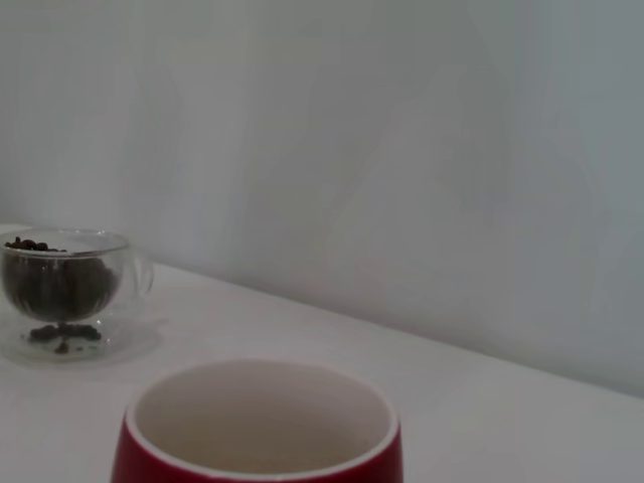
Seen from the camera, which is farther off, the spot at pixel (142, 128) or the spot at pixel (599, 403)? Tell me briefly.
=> Farther: the spot at pixel (142, 128)
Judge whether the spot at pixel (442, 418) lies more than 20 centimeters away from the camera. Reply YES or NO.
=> YES
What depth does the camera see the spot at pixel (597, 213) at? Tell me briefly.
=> 45.4 centimeters, roughly.
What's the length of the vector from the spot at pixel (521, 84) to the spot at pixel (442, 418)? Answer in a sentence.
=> I'd say 25.3 centimeters.
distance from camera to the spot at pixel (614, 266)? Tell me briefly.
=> Depth: 45.5 centimeters.
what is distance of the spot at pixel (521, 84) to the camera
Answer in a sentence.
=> It's roughly 46.2 centimeters from the lens.
